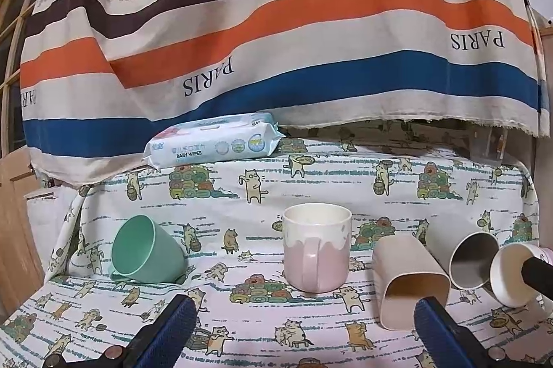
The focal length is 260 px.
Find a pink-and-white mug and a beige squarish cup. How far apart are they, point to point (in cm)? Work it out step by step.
Pink-and-white mug: at (317, 247), depth ~ 26.9 cm
Beige squarish cup: at (411, 283), depth ~ 28.4 cm
Difference across the image ~ 12.4 cm
Depth difference = 28.4 - 26.9 = 1.5 cm
Distance = sqrt(difference across the image**2 + depth difference**2) = sqrt(12.4**2 + 1.5**2) = 12.5 cm
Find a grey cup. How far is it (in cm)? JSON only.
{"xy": [466, 250], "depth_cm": 33.8}
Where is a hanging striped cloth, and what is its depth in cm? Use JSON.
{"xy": [284, 34], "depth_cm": 34.0}
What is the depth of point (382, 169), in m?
0.38
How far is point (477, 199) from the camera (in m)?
0.42
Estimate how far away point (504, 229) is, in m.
0.44
